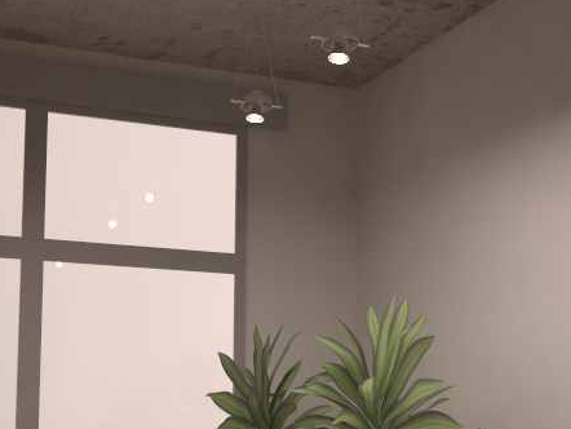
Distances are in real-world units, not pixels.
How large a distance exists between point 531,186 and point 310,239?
1.56 m

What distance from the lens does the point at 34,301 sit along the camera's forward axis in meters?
5.12

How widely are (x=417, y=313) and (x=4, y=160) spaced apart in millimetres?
1985

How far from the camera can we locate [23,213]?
5.18 meters

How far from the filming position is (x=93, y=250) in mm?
5272

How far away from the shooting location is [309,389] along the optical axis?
13.1 ft

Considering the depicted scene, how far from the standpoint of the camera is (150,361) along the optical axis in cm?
528

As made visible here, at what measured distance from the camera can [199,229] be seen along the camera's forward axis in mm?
5496

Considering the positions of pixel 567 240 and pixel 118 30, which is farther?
pixel 118 30

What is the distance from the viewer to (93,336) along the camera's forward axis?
205 inches

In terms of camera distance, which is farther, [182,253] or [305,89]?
[305,89]

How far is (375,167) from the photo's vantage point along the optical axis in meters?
5.69

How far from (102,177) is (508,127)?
1.90 m

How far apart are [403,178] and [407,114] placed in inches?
11.9

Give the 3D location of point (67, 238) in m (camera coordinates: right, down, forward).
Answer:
(-0.99, 0.11, 5.24)

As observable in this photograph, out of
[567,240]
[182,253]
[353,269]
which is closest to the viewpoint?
[567,240]

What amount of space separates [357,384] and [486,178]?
4.08ft

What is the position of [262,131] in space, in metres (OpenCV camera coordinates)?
(-0.11, -0.41, 5.73)

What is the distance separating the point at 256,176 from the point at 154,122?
57cm

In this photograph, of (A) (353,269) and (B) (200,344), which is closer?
(B) (200,344)

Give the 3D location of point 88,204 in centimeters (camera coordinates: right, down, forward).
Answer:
(-91, -4, 531)

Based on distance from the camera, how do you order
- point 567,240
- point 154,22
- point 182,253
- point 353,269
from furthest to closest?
point 353,269 > point 182,253 > point 154,22 > point 567,240

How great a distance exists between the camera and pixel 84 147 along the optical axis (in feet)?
17.6
